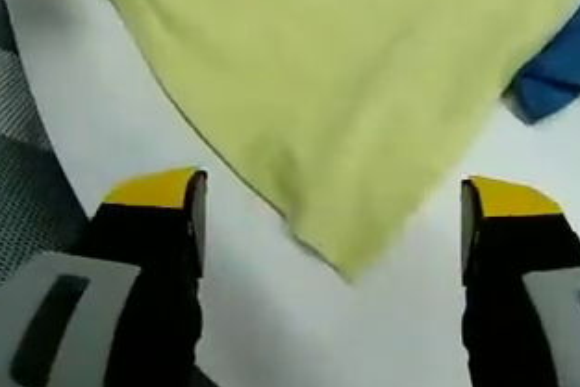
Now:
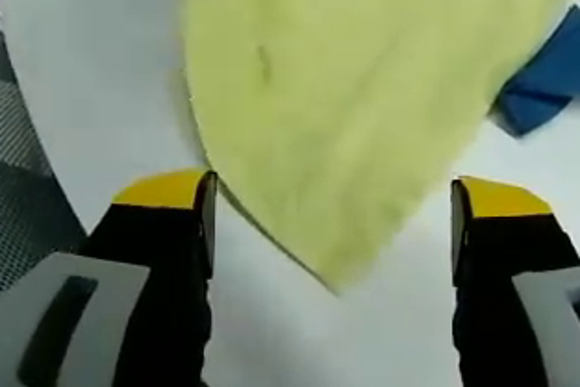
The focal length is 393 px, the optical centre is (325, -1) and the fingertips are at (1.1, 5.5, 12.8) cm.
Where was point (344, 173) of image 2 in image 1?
[353, 157]
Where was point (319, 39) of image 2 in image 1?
[330, 20]
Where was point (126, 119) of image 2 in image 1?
[128, 96]
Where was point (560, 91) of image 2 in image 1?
[574, 80]
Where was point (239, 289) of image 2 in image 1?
[238, 278]
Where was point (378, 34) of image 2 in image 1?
[392, 15]
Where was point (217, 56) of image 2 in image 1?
[224, 33]
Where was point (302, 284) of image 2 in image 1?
[306, 271]
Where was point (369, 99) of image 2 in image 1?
[379, 83]
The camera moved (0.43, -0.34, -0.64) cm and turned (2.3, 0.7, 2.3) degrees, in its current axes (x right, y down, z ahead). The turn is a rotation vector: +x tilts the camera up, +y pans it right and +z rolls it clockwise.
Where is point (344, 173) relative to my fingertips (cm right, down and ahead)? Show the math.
In image 1: (353, 157)
Lens distortion: too large to triangulate
Depth ≈ 16.4 cm
Right of the camera ≈ 0.9 cm
Down from the camera ≈ 7.8 cm
Offset = (right, down, depth) − fingertips = (0.9, 7.8, 16.4) − (1.1, 5.5, 12.8) = (-0.2, 2.3, 3.6) cm
Between the fingers? no
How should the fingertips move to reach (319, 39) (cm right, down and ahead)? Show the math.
In image 1: (330, 20)
Lens distortion: small
With the camera's turn undone = (330, 20) rotated by (-2.3, -0.7, -2.3) degrees = (326, 36)
Shift in x = 326 − 319 = 7 px, too small to triangulate
Depth ≈ 21.3 cm
Right of the camera = (x − centre x) × depth ÷ focal length = (319 − 325) × 21.3 ÷ 393 = -0.3 cm
Down from the camera = (y − centre y) × depth ÷ focal length = (39 − (-1)) × 21.3 ÷ 393 = 2.2 cm
Offset = (right, down, depth) − fingertips = (-0.3, 2.2, 21.3) − (1.1, 5.5, 12.8) = (-1.4, -3.3, 8.5) cm
Between the fingers? no
